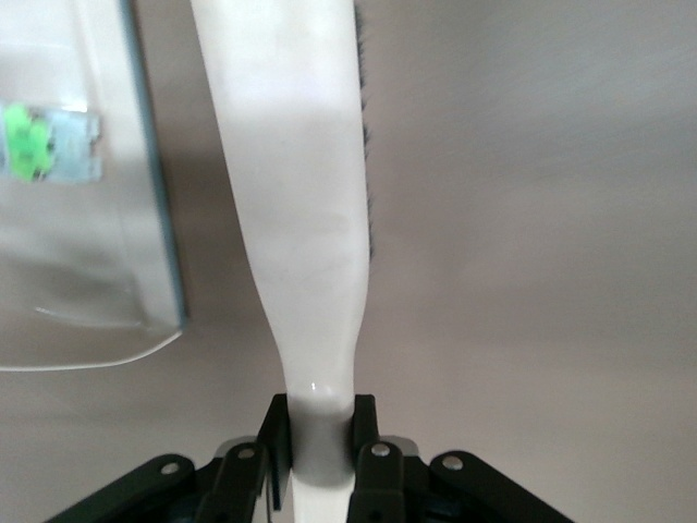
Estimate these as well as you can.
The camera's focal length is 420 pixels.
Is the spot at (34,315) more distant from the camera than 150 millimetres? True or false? True
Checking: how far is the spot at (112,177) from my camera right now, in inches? Approx. 9 inches
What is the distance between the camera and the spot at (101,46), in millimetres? Approx. 219 millimetres
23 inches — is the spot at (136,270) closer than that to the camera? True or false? True
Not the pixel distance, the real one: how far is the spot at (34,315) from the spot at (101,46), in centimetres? Approx. 18 centimetres
